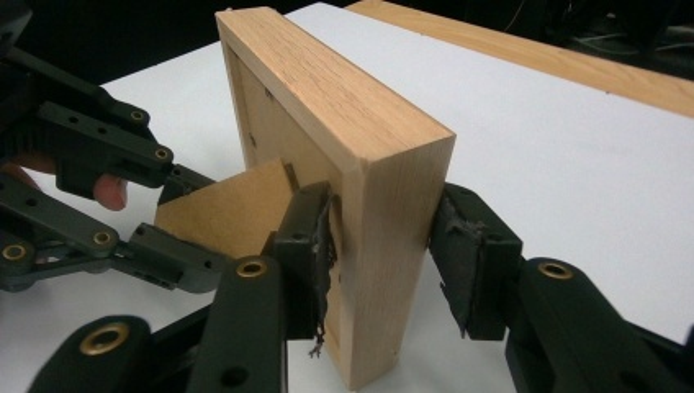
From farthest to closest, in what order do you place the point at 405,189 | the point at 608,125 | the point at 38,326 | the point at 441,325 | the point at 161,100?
1. the point at 161,100
2. the point at 608,125
3. the point at 38,326
4. the point at 441,325
5. the point at 405,189

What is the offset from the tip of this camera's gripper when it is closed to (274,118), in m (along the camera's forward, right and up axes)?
(0.033, -0.038, 0.038)

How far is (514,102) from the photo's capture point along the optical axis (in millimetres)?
294

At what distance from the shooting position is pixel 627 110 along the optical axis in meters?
0.271

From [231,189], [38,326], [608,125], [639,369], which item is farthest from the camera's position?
[608,125]

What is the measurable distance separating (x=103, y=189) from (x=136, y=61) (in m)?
0.542

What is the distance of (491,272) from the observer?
0.071m

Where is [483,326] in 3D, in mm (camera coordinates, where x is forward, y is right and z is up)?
(76, 29, -28)

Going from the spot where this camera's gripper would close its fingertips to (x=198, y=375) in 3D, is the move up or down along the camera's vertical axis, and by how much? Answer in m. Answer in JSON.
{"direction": "down", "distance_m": 0.017}

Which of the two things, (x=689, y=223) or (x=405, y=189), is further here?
(x=689, y=223)

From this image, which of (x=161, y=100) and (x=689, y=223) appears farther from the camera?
(x=161, y=100)

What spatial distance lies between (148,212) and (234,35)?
0.154 meters

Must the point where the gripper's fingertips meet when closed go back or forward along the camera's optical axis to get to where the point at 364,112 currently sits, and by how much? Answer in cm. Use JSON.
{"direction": "back", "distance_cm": 2.6}

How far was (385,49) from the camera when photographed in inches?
15.33

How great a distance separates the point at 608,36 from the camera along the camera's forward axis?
1.572m

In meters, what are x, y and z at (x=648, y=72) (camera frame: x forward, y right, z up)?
(0.338, 0.289, 0.118)

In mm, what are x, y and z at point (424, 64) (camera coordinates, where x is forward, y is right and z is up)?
(356, 78, 132)

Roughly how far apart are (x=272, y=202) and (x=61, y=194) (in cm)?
23.7

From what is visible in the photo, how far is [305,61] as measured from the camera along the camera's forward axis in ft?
0.383

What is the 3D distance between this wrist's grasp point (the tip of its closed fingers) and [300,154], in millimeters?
32

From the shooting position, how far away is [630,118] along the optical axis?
264 mm

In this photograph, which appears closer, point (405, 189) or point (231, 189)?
point (405, 189)

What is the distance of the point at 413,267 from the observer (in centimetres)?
10.0

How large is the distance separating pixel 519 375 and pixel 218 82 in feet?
1.274

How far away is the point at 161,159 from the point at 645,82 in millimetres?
407

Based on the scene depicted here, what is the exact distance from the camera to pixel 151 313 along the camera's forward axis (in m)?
0.194

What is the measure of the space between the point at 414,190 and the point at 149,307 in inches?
7.13
